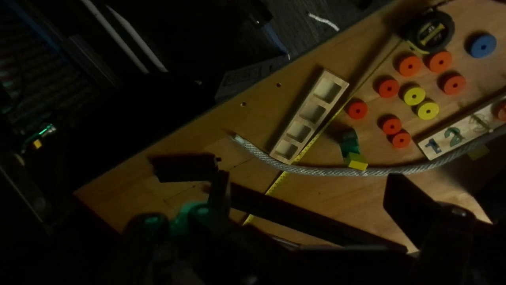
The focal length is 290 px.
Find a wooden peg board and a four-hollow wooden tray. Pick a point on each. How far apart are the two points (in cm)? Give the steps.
Wooden peg board: at (464, 132), depth: about 55.1 cm
Four-hollow wooden tray: at (305, 122), depth: about 58.8 cm
Offset across the image: about 29.6 cm
Depth offset = 58.8 - 55.1 = 3.7 cm
Total distance = sqrt(offset across the image^2 + depth offset^2) = sqrt(29.6^2 + 3.7^2) = 29.8 cm
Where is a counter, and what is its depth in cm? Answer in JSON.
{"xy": [257, 122], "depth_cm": 61.5}
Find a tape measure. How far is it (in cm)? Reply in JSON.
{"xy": [431, 32], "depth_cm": 44.9}
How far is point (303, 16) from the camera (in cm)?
137.1
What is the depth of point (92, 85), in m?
1.52
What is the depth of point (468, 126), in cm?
54.4
